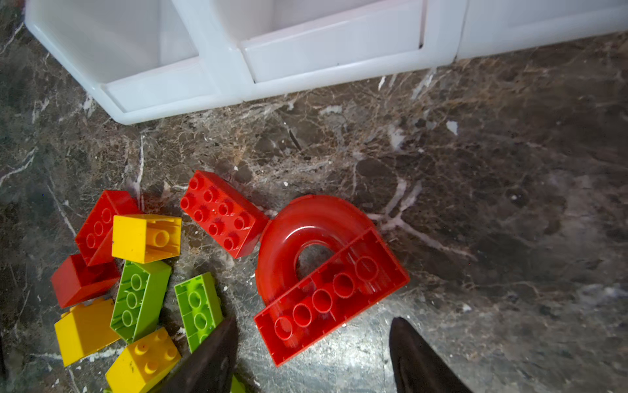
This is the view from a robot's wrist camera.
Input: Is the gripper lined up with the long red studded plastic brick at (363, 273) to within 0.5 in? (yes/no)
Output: No.
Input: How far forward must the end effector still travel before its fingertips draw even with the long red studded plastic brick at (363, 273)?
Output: About 29 mm.
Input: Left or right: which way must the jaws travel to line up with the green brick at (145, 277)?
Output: Left.
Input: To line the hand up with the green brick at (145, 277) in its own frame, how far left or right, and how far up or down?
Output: Left: 141 mm, down: 48 mm.
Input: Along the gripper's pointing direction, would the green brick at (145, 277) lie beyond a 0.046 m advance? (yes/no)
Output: Yes.
